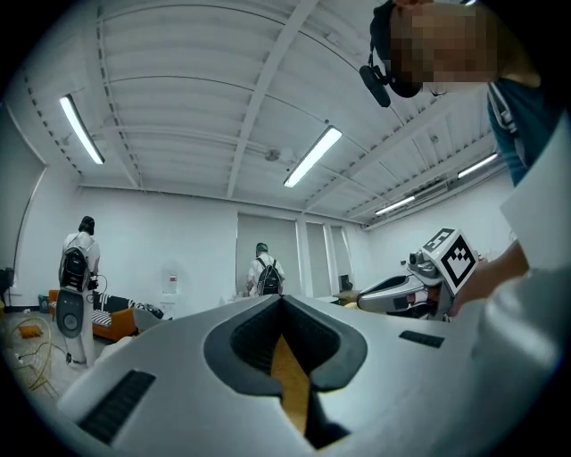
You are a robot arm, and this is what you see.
Query: Quick one: depth of pixel (223,255) (feet)? Just the number.
Result: 8
Query: Depth of pixel (223,237) from the viewer (feet)? Just the number.
Result: 9
Query: Would pixel (384,126) be more than 11 feet from the camera in this shot?
Result: No.
